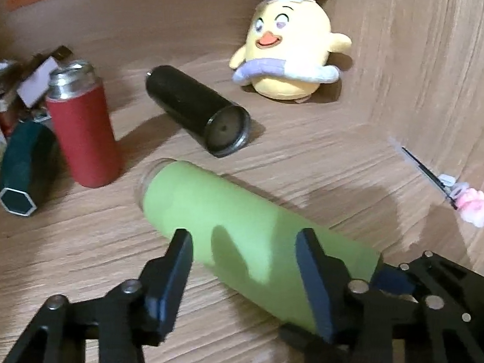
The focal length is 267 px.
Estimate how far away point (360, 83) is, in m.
0.396
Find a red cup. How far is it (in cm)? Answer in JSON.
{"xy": [83, 130], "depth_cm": 21.5}
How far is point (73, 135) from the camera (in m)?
0.213
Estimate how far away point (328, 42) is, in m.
0.356
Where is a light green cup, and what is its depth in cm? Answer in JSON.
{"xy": [240, 230], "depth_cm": 15.3}
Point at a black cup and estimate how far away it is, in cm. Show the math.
Position in the image: (198, 109)
Opposite edges: (181, 127), (214, 90)
Size in the image = √((214 − 181)² + (127 − 90)²) = 50 px
Physical size ≈ 5.8 cm
Distance = focal length × physical size / size in the image = 267 × 5.8 / 50 = 31.0 cm
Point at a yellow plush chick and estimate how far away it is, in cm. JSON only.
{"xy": [288, 48], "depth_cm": 35.7}
